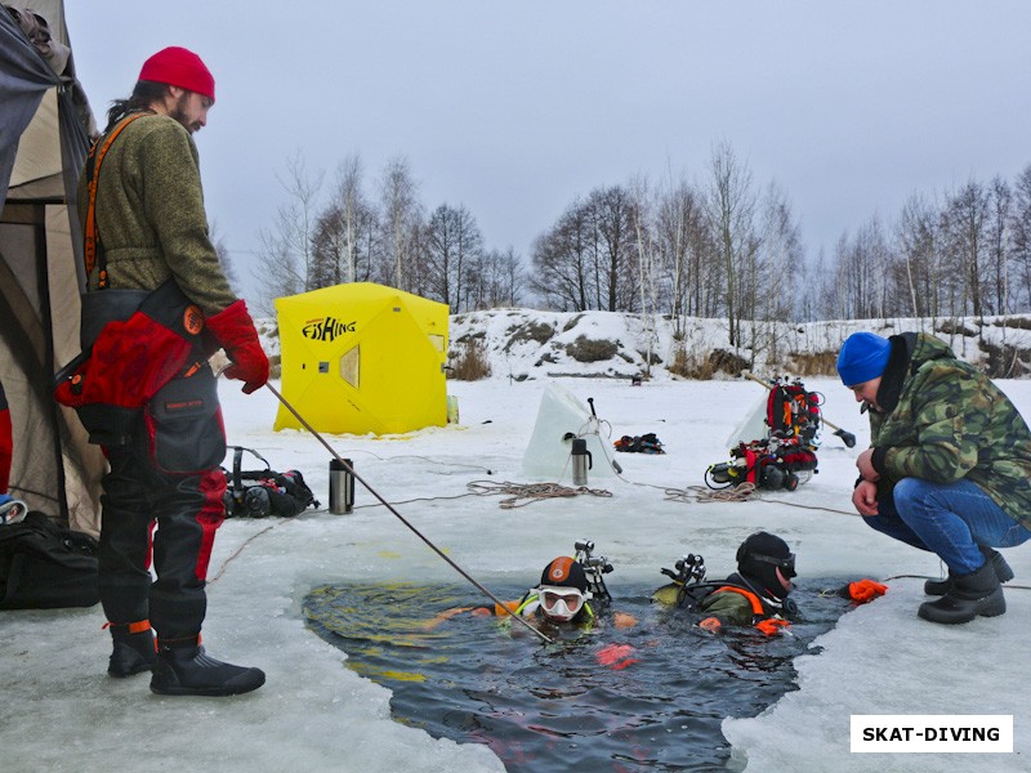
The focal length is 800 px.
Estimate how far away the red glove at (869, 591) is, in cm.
372.7
